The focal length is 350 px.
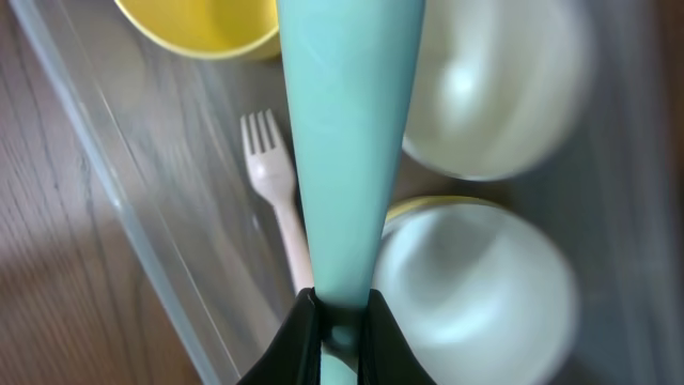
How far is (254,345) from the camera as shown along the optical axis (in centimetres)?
24.8

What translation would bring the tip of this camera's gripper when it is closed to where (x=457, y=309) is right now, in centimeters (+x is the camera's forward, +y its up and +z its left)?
(10.4, -3.3, -6.9)

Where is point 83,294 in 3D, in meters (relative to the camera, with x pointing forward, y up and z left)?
(0.237, -0.071, 0.176)

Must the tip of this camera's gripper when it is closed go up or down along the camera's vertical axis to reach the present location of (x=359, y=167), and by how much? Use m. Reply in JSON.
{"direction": "up", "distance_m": 0.039}

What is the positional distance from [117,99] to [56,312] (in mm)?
157

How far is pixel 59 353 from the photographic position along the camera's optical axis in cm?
24.7

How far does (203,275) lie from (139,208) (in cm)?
6.1

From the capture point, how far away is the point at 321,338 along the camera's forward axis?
0.09m

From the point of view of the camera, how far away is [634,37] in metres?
0.20

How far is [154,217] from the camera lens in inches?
8.86

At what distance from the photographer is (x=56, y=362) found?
248 mm

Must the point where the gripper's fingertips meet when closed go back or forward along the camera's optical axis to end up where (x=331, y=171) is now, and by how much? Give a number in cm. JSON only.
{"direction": "back", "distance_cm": 3.2}

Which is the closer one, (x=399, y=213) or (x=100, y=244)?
(x=399, y=213)

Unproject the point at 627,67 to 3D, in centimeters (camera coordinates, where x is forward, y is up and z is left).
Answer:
(20.8, 7.5, -17.5)

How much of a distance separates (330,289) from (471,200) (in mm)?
142

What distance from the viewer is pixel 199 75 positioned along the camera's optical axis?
0.21 m

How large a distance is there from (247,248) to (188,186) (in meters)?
0.06

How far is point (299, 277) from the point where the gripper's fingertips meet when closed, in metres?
0.14

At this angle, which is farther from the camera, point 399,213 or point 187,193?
point 187,193

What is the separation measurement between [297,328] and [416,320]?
15.5cm

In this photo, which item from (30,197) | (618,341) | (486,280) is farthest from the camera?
(618,341)

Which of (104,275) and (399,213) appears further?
(104,275)

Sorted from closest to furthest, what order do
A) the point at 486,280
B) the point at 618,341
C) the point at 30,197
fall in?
the point at 486,280 < the point at 30,197 < the point at 618,341

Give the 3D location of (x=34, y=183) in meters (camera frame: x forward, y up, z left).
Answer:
(0.219, 0.005, 0.194)

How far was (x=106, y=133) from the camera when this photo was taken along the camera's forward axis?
0.21m

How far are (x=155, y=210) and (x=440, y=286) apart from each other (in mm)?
184

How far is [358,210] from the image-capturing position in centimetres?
6.8
